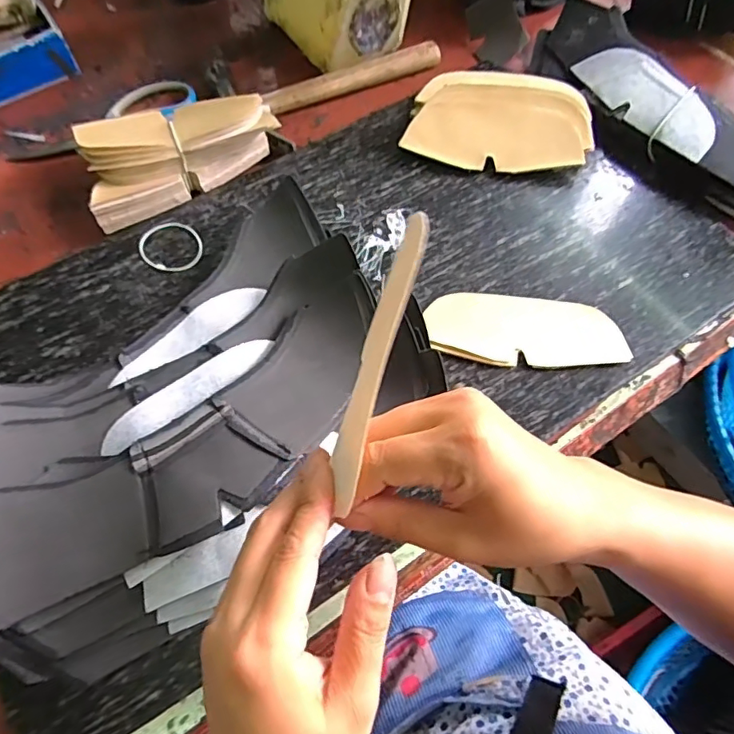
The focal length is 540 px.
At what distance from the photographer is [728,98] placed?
1.991ft

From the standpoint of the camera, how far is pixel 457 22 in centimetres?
61.6

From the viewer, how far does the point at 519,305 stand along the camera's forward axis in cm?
44.4

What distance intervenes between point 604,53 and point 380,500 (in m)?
0.540

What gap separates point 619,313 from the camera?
451mm

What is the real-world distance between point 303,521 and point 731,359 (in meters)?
0.778

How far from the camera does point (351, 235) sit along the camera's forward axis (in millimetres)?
479

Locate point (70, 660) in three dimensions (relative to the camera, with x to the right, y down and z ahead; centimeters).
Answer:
(-17.9, 17.7, 32.5)

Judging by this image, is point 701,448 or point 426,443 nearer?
point 426,443

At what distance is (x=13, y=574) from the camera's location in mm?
316

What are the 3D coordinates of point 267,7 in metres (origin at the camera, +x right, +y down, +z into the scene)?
(-0.107, -0.388, 0.581)

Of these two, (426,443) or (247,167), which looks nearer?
(426,443)

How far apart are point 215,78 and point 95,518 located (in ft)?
1.477

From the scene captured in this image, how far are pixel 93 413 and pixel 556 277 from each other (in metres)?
0.380

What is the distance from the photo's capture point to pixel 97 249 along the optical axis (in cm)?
47.2

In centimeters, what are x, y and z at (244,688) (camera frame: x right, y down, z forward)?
(-4.5, 11.7, 19.6)

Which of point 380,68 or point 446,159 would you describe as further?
point 380,68

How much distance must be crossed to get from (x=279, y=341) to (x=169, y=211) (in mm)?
193

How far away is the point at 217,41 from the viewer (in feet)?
1.920

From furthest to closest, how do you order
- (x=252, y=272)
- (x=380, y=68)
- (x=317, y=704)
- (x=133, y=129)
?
(x=380, y=68), (x=133, y=129), (x=252, y=272), (x=317, y=704)

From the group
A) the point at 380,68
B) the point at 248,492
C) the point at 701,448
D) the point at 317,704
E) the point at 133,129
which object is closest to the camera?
the point at 317,704

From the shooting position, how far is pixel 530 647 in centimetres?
44.7

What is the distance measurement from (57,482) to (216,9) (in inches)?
21.60
